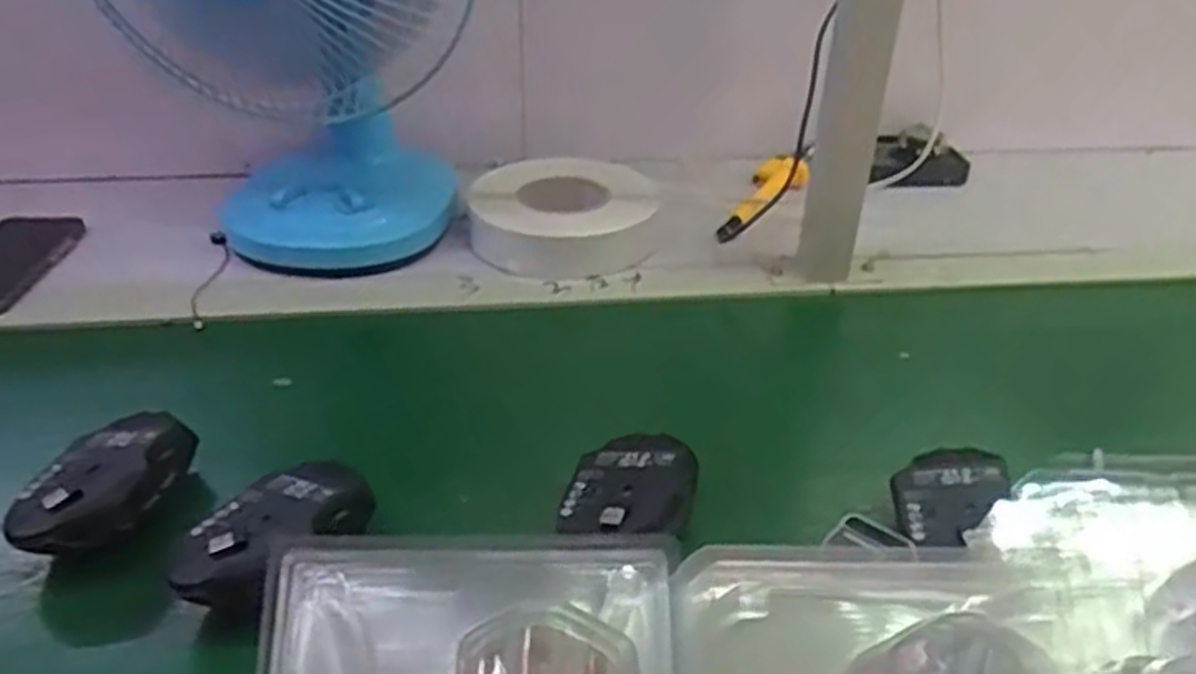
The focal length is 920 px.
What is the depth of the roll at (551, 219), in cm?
82.1
